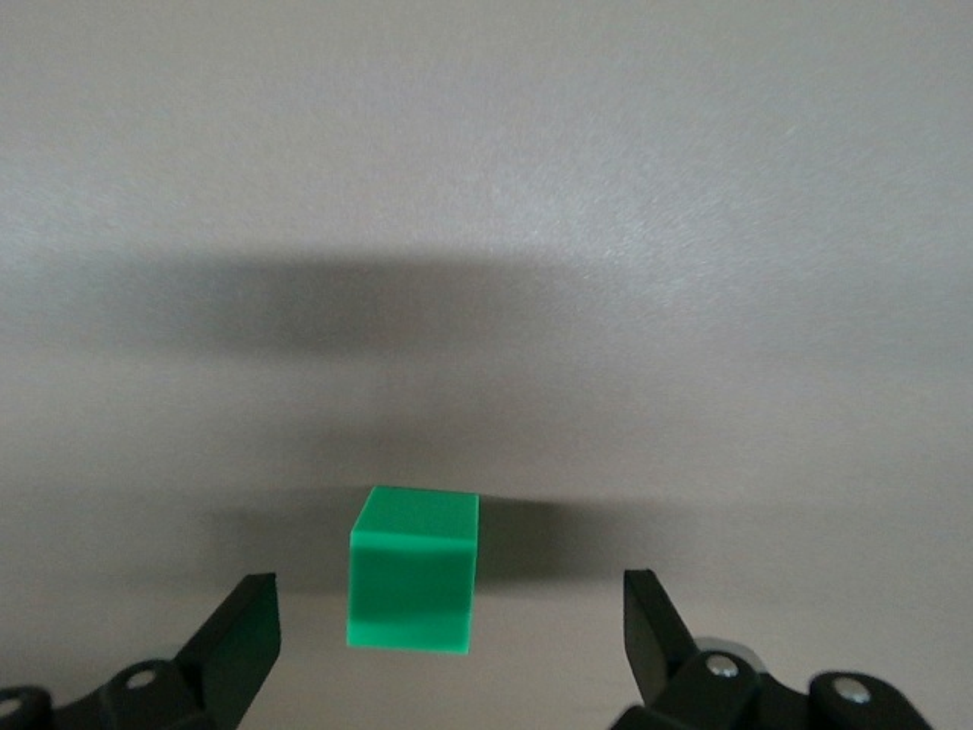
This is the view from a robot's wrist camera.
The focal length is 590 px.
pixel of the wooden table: No wooden table in view
